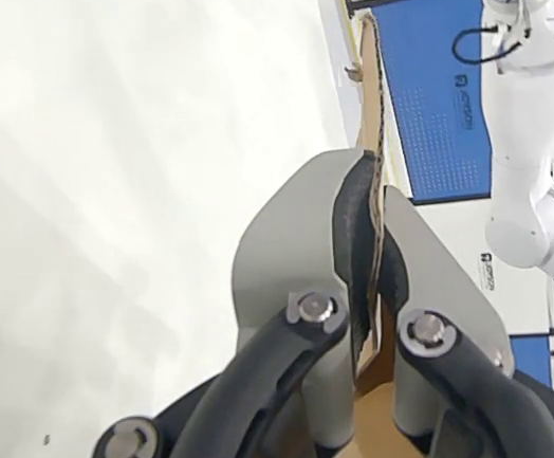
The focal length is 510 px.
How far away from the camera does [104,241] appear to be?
31.8 centimetres

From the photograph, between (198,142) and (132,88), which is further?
(198,142)

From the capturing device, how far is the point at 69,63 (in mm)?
300

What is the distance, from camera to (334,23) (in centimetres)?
283.3

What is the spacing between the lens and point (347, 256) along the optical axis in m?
0.107

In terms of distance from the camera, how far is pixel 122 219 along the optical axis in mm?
334

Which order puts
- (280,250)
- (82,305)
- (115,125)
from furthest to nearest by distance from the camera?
(115,125) → (82,305) → (280,250)

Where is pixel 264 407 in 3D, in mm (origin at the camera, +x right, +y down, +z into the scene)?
(-2, 27, 79)

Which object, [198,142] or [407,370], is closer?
[407,370]

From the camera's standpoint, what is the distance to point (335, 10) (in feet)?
9.433

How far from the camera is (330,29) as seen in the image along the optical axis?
2.765 metres

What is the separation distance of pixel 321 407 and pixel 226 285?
355 mm

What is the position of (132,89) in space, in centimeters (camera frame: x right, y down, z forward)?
(-9.4, -9.2, 35.0)

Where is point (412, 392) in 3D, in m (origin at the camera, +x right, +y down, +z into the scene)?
(0.024, 0.029, 0.088)

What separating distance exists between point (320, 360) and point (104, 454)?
0.035 metres

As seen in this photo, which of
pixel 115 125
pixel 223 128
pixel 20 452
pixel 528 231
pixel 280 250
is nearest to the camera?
pixel 280 250

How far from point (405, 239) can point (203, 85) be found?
352 mm

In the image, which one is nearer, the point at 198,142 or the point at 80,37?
the point at 80,37

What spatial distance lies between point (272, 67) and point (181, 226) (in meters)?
0.250

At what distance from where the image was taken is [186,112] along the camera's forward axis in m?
0.404

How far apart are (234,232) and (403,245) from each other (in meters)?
0.361

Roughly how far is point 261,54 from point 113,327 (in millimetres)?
330

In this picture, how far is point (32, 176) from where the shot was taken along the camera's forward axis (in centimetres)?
27.4
